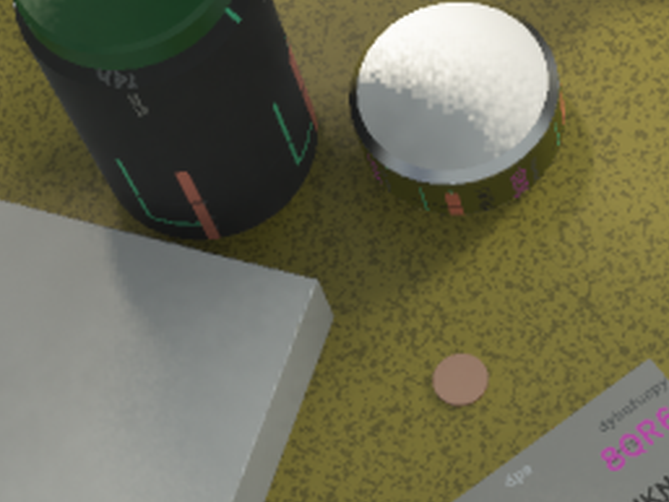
Operator: distance camera the can @ (456,107)
Robot: 0.930 metres.
Operator: Find the depth of the surface at (134,417).
Robot: 0.894 metres.
Operator: How far is the jar @ (165,48) from where the picture was taken?
Robot: 0.837 metres.
Operator: Distance between the jar @ (165,48) and the can @ (456,107) please
Robot: 0.143 metres.
Operator: Distance of the surface at (436,74) relative to the surface at (318,422)?
Robot: 0.148 metres.
Operator: Please report the distance between the lens and the surface at (1,219).
Robot: 0.942 metres.
